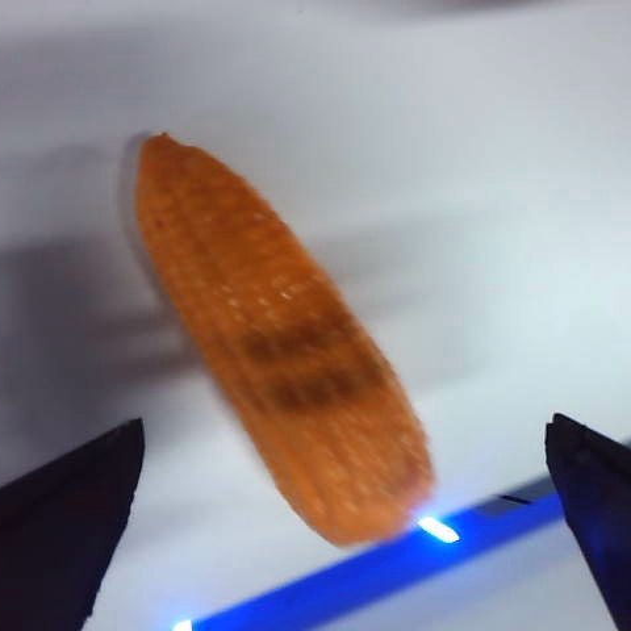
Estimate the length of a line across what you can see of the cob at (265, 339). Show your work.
True size ≈ 4.2 cm
Edges: (210, 372), (339, 296)
Size in pixels = √((339 - 210)² + (372 - 296)²) = 150 px
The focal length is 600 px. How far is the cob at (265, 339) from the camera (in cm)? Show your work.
Distance = focal length · true size / size in pixels = 600 · 4.2 / 150 = 16.8 cm
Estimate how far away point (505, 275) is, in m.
0.237
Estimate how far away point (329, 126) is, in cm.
20.7
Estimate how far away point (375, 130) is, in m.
0.213
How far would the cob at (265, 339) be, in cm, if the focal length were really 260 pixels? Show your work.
Distance = focal length · true size / size in pixels = 260 · 4.2 / 150 = 7.3 cm
